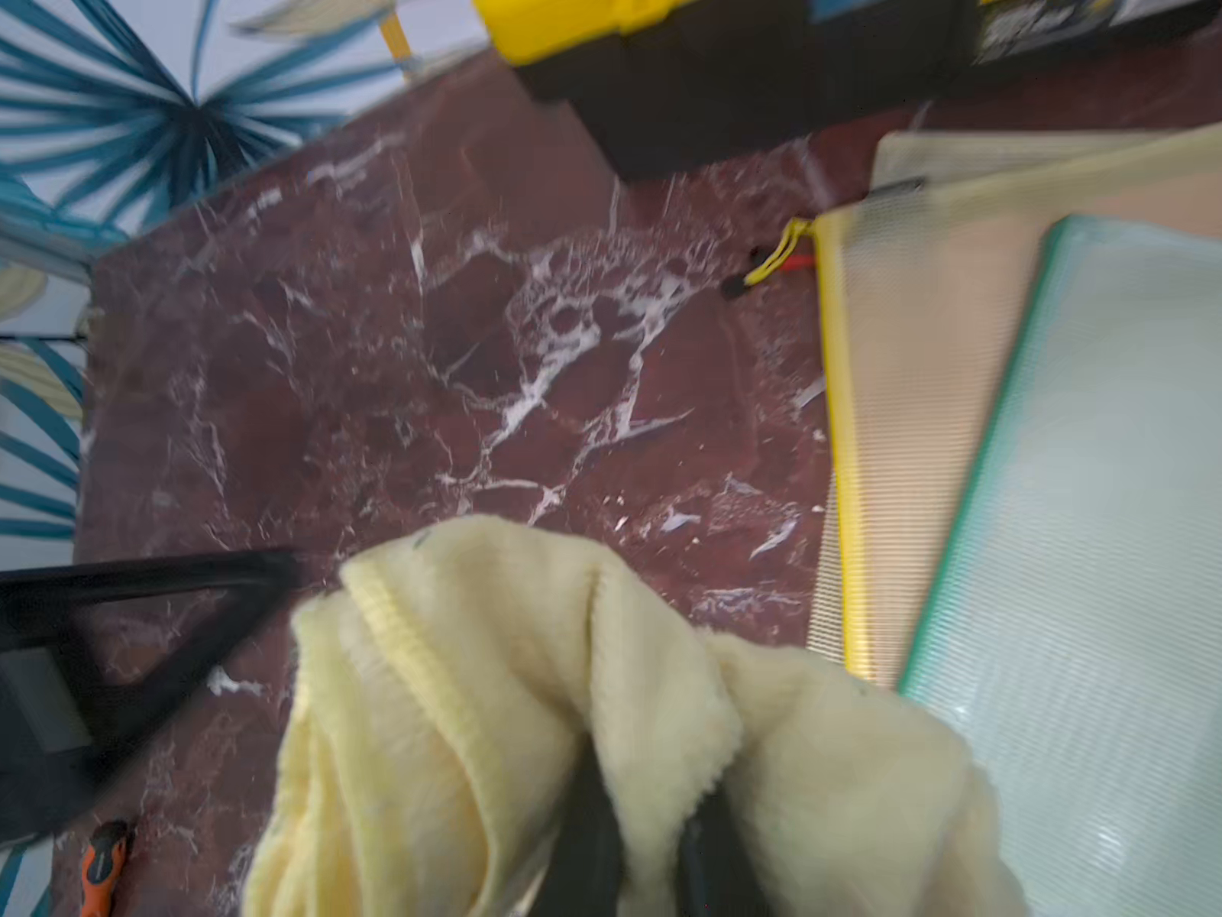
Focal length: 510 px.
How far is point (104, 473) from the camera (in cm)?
55.5
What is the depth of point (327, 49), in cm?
45.8
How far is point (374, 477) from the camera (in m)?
0.424
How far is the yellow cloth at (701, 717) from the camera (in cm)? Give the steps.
Physical size: about 10.7 cm
Edges: (291, 717), (931, 717)
Size in pixels = 931 - 291 = 640 px
Distance = focal length * physical size / size in pixels = 510 * 10.7 / 640 = 8.5 cm
